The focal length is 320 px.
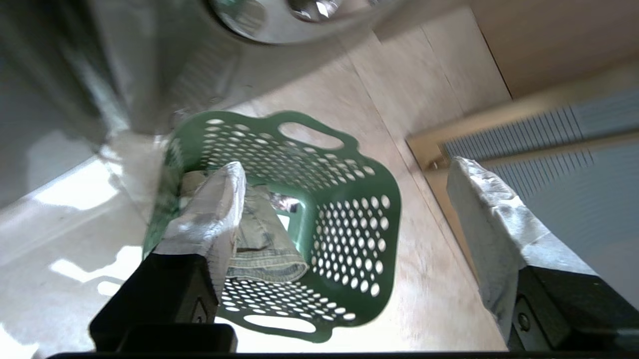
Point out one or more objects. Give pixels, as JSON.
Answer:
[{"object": "green laundry basket", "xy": [349, 239]}]

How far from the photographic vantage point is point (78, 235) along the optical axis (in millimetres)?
629

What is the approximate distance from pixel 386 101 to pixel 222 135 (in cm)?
68.0

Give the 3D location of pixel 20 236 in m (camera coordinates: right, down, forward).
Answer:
(-0.556, 0.104, 0.588)

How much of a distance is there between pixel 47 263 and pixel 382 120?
929 millimetres

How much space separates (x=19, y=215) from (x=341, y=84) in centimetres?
83.9

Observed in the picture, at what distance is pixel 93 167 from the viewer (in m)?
0.656

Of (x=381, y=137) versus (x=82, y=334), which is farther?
(x=381, y=137)

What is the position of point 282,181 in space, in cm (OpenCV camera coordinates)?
(-9.3, 0.4, 77.7)

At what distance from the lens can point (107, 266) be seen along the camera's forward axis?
643 mm

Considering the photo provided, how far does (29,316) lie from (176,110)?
0.460 m

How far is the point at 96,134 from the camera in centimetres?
62.2

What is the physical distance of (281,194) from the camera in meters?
0.797

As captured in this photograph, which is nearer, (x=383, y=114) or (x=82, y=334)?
(x=82, y=334)

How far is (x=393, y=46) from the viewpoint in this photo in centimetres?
113.9

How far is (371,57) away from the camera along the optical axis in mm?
1092

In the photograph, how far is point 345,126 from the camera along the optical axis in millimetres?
992
